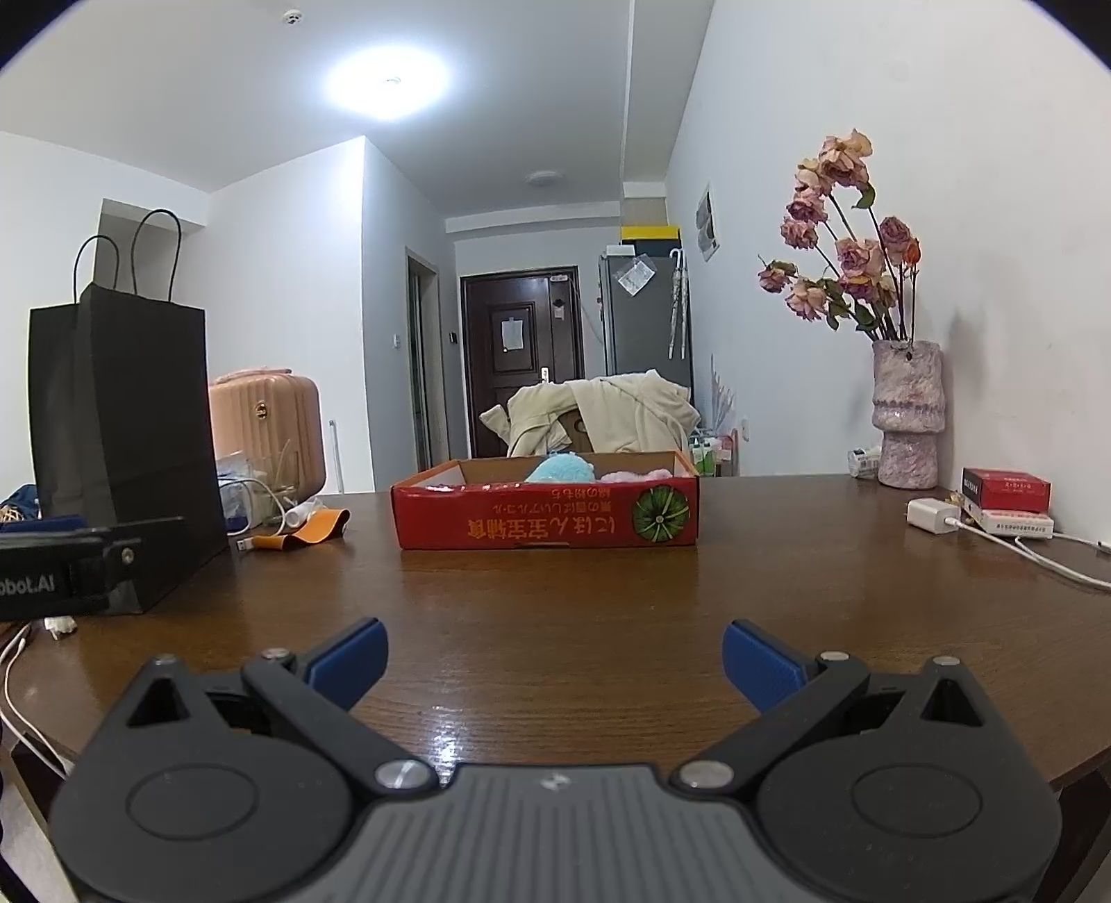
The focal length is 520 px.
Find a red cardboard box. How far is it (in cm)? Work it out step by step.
Position in the image: (546, 517)
Edges: (390, 504), (700, 499)
Span in the image = √((700 - 390)² + (504 - 499)²) = 310 px
Real span ≈ 32.3 cm
Distance from the camera = focal length · real span / span in the image = 520 · 32.3 / 310 = 54.2 cm
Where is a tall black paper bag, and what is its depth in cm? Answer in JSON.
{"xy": [121, 431], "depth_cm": 36.7}
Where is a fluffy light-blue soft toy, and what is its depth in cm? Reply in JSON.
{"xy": [561, 468], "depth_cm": 62.4}
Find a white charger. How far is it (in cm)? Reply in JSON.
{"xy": [934, 515], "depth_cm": 46.9}
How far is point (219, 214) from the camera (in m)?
2.697
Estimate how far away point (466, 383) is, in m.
5.057
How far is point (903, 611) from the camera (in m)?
0.319
